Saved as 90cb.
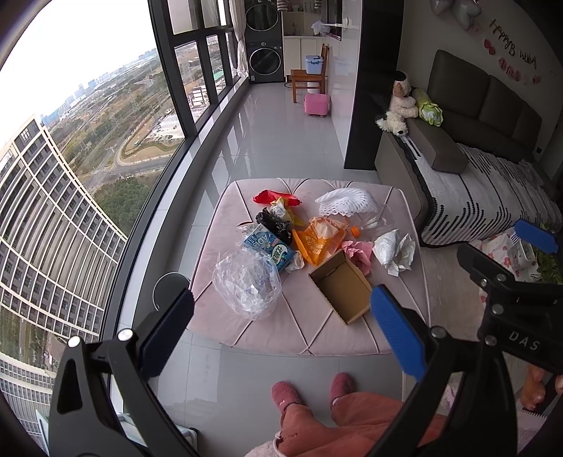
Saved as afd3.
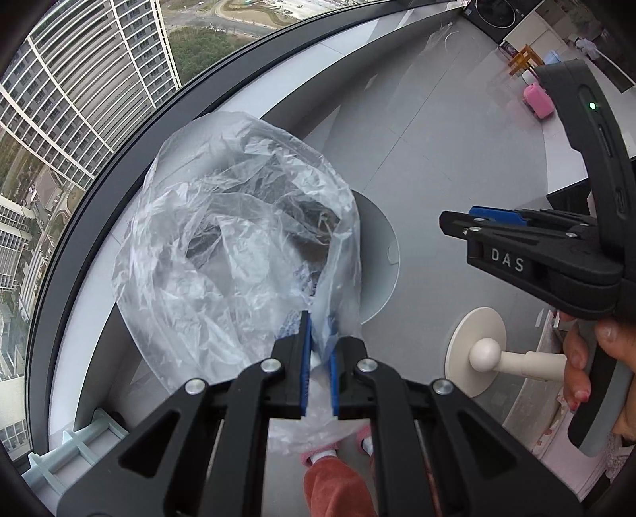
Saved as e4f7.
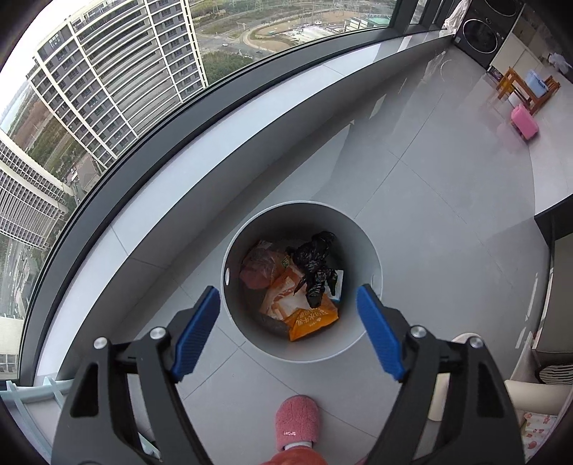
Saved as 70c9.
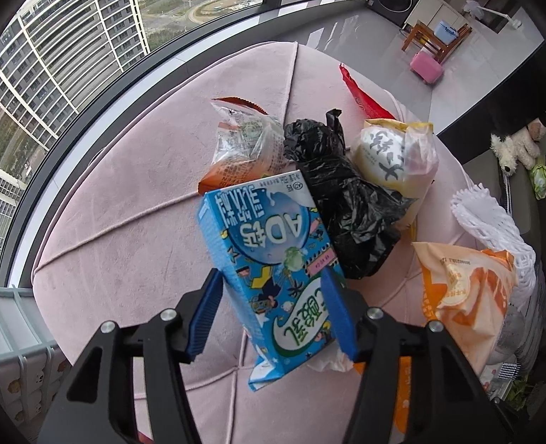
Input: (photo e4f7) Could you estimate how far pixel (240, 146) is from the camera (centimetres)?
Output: 45.3 cm
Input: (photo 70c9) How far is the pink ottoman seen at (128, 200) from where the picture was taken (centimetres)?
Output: 14.3 cm
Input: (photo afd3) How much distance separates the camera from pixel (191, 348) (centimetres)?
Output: 15.4 cm
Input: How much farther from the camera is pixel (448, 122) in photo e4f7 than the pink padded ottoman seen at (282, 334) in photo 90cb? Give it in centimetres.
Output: 39.6 cm
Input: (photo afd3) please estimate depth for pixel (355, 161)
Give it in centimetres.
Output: 64.6 cm
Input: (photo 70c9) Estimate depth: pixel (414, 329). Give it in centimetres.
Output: 6.6 cm
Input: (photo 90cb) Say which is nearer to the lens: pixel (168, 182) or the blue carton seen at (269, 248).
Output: The blue carton seen at (269, 248)
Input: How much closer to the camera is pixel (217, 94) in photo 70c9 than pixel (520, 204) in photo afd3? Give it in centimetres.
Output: 63.0 cm
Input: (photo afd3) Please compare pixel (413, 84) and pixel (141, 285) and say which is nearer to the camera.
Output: Pixel (141, 285)
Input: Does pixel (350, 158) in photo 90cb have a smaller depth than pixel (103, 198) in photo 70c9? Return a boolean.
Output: False
